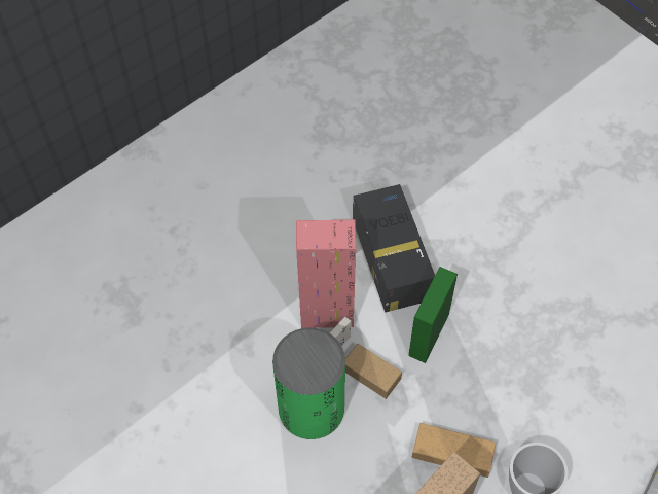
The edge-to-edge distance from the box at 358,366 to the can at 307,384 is 1.9 centimetres.
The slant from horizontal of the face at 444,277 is 0 deg.
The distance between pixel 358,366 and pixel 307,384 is 12.9 centimetres.
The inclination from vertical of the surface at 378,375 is 90 deg.
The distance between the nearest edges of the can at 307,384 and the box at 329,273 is 5.7 centimetres.
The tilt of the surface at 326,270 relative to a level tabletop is 90 deg.
